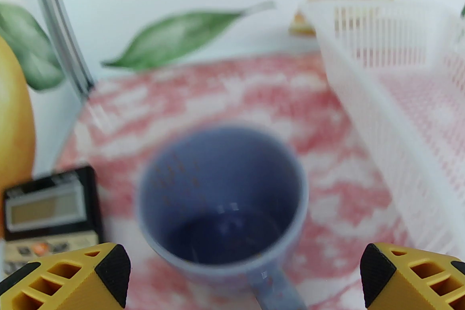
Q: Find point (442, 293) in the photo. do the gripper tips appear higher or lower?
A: Higher
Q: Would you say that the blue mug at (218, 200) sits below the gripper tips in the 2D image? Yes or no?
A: No
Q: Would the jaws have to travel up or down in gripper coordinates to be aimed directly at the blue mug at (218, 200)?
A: Down
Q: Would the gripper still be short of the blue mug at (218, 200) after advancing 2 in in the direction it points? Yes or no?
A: Yes
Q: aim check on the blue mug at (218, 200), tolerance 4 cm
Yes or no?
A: No
